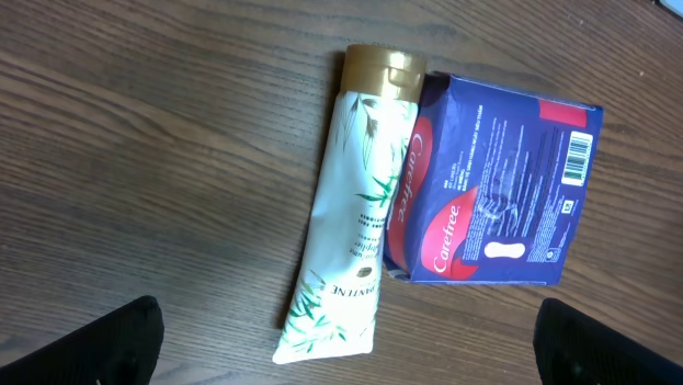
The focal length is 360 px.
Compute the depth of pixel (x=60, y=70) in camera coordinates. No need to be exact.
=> Maybe 19 cm.
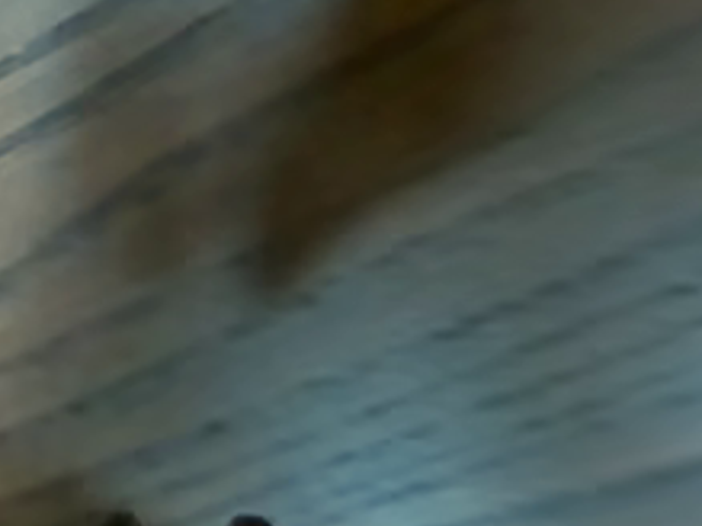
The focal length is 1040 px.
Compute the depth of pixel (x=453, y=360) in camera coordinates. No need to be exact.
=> Maybe 12 cm.
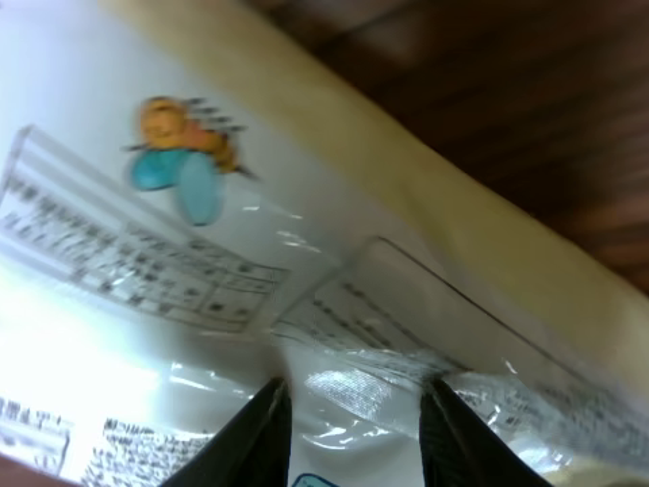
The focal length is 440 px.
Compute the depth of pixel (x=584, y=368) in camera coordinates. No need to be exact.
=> Maybe 9 cm.
